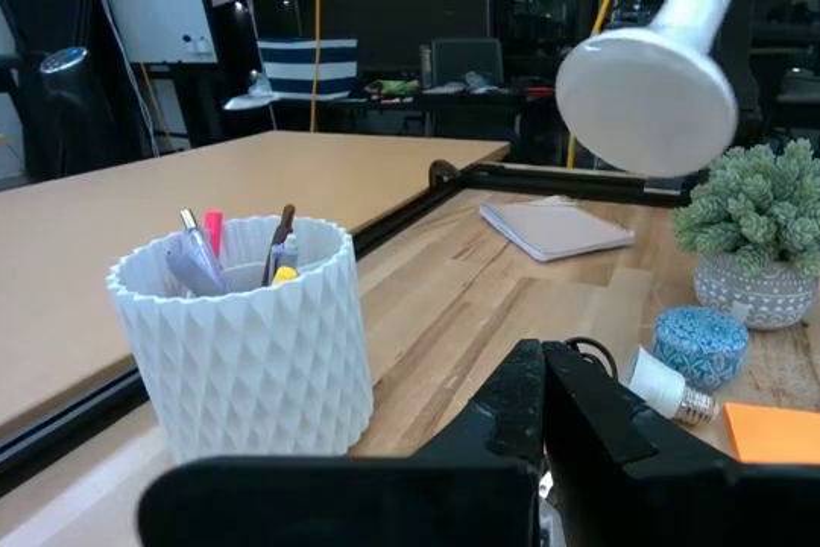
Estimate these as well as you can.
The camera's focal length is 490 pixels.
### If someone looks at this photo as it is, which side, left or right, should they search for the sticky note seen at x=778, y=435?
right

### If the sticky note seen at x=778, y=435 were slid straight up to the top edge of the photo, would it still be in the left half?
no

